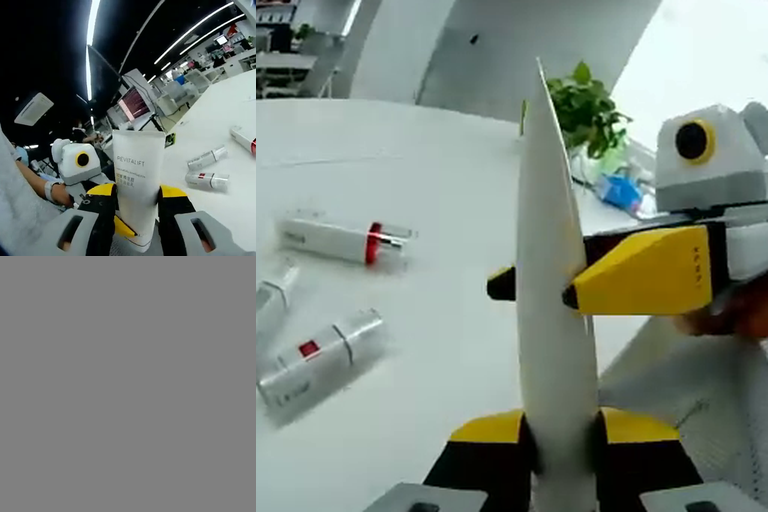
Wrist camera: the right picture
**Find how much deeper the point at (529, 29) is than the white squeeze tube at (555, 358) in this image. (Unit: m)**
about 2.34 m

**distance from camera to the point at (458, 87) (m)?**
about 3.00 m

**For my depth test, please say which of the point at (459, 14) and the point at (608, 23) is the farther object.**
the point at (459, 14)

